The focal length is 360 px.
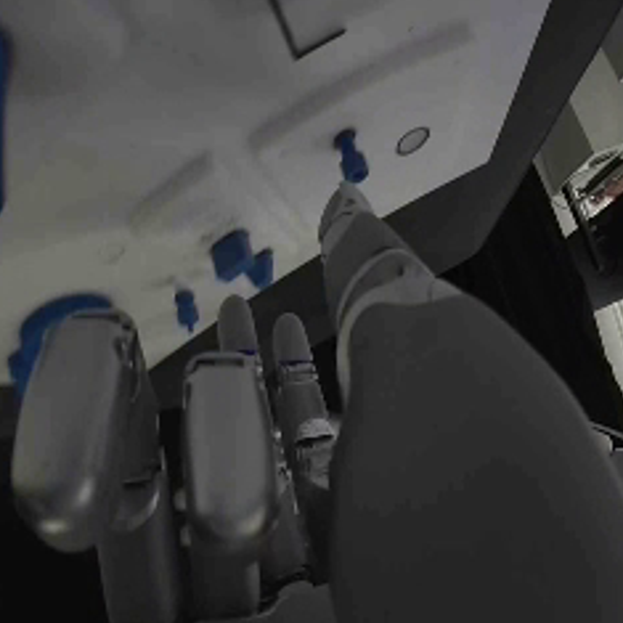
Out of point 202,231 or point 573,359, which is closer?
point 202,231

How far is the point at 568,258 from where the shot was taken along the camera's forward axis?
3.942 ft

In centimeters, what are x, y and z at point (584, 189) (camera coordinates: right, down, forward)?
(135.5, -55.2, 144.2)

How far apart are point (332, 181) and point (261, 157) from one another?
0.06 metres

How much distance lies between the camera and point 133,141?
0.414 feet

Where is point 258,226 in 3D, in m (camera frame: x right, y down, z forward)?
(-0.033, -0.041, 0.217)

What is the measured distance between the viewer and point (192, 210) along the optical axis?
0.18 meters

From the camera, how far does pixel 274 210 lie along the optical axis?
21.1 centimetres

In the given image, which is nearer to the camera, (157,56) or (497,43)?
(157,56)

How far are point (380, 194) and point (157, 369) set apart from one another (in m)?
0.27

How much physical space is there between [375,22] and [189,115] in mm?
76

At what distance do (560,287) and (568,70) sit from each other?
1302 millimetres

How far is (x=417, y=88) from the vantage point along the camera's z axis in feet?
0.53

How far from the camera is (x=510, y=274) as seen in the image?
126.7cm

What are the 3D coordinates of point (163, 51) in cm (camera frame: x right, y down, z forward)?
(-4.9, -6.7, 10.2)

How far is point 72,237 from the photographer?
0.15 m

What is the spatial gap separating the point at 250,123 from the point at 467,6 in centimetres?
10.2

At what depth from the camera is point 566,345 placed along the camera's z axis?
1182mm

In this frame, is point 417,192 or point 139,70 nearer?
point 139,70

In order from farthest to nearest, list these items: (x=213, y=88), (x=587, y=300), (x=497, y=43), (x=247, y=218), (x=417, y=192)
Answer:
(x=587, y=300) → (x=417, y=192) → (x=247, y=218) → (x=497, y=43) → (x=213, y=88)

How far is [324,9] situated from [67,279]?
6.41 inches

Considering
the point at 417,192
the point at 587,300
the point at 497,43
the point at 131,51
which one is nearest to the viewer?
the point at 131,51

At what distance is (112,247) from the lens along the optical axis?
6.77 inches
